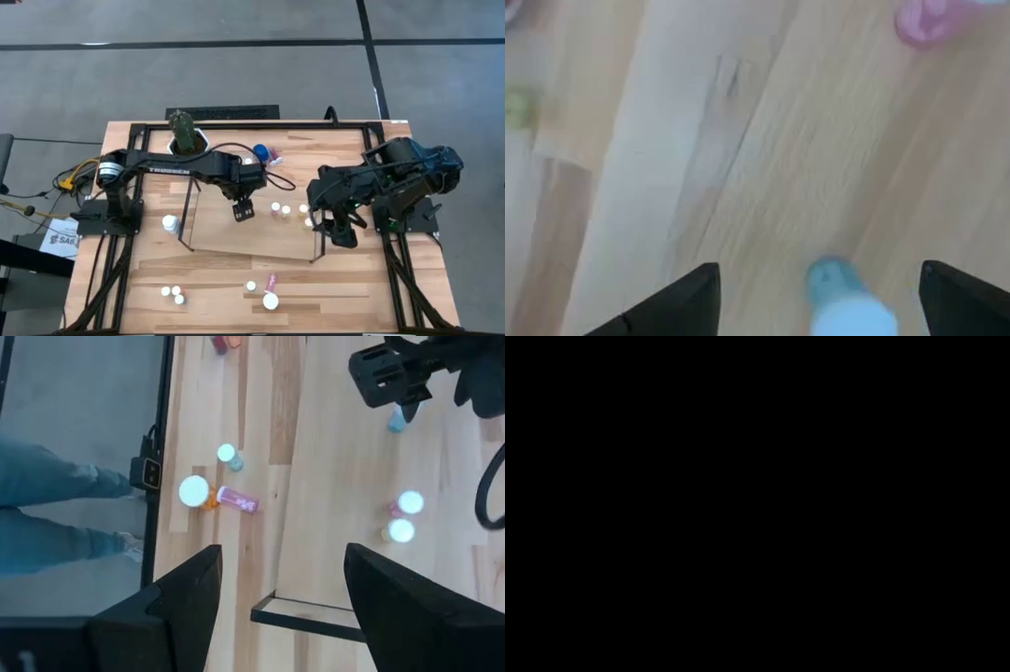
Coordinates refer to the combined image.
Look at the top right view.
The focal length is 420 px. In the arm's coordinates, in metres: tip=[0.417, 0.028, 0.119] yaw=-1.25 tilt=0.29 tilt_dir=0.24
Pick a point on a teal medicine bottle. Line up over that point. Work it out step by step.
Teal medicine bottle: at (849, 331)
Going straight down, the gripper lands at: (801, 241)
Gap right in the image ≈ 0.011 m
Gap up in the image ≈ -0.018 m
Image right, in the arm's axes = (cos(yaw), sin(yaw)) = (cos(-1.25), sin(-1.25)) = (0.315, -0.949)
Image up, in the arm's axes = (-sin(yaw), cos(yaw)) = (0.949, 0.315)
Move = gap right × image right + gap up × image up = 0.011 × (0.315, -0.949) + (-0.018) × (0.949, 0.315) = (-0.014, -0.016) m
Target = tip + move = (0.417, 0.028) + (-0.014, -0.016) = (0.403, 0.012) m
Length of the move = √((-0.014)² + (-0.016)²) = 0.021 m
Lined up before moving (within 0.02 m)? 0.021 ≥ 0.02, so no
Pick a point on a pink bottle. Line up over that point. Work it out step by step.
Pink bottle: at (933, 11)
Going straight down, the gripper lands at: (801, 241)
Gap right in the image ≈ 0.053 m
Gap up in the image ≈ 0.095 m
Image right, in the arm's axes = (cos(yaw), sin(yaw)) = (cos(-1.25), sin(-1.25)) = (0.315, -0.949)
Image up, in the arm's axes = (-sin(yaw), cos(yaw)) = (0.949, 0.315)
Move = gap right × image right + gap up × image up = 0.053 × (0.315, -0.949) + 0.095 × (0.949, 0.315) = (0.107, -0.020) m
Target = tip + move = (0.417, 0.028) + (0.107, -0.020) = (0.524, 0.008) m
Length of the move = √(0.107² + (-0.020)²) = 0.109 m
Lined up before moving (within 0.02 m)? 0.109 ≥ 0.02, so no
